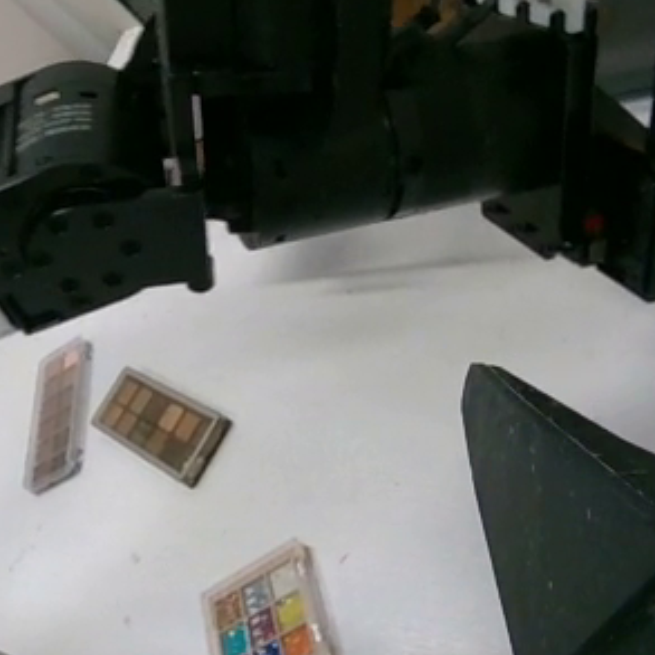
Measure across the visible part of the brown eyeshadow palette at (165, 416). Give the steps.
Actual size ≈ 4.8 cm
Edges: (143, 454), (178, 394)
Size in the image = sqrt((178 - 143)^2 + (454 - 394)^2) = 69 px
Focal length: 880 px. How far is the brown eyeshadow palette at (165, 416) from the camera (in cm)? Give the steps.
Depth = focal length * actual size / size in the image = 880 * 4.8 / 69 = 61.2 cm
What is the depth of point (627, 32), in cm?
47.2
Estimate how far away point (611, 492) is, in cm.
8.9
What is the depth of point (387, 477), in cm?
47.9
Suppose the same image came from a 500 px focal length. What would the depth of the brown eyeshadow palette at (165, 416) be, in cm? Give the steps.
Depth = focal length * actual size / size in the image = 500 * 4.8 / 69 = 34.8 cm
